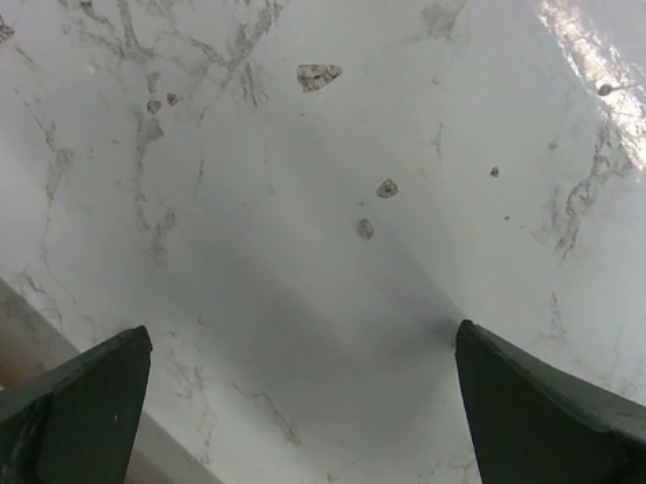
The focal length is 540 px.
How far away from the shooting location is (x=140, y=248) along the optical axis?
0.502 feet

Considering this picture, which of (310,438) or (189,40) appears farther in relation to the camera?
(310,438)

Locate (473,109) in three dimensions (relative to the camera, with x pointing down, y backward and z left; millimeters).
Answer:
(-33, -135, -37)

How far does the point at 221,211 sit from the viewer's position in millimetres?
148

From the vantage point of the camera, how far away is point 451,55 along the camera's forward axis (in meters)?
0.132

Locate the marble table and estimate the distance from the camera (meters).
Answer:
(313,147), 0.141 meters

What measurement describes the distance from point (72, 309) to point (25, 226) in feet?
0.091

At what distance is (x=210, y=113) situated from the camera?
0.462 ft

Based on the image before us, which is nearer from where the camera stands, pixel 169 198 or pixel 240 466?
pixel 169 198

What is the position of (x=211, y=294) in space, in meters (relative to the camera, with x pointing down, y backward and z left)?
(0.015, -0.155, 0.032)

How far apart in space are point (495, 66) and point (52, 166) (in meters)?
0.120

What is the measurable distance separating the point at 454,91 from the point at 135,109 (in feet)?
0.270

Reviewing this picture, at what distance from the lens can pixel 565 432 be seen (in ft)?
0.283

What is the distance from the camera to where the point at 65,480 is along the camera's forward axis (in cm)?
9.3

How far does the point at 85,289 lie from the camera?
15.8cm

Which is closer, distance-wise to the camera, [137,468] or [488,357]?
[488,357]

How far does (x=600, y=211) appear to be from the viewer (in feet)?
0.459

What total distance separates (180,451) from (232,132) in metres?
0.105
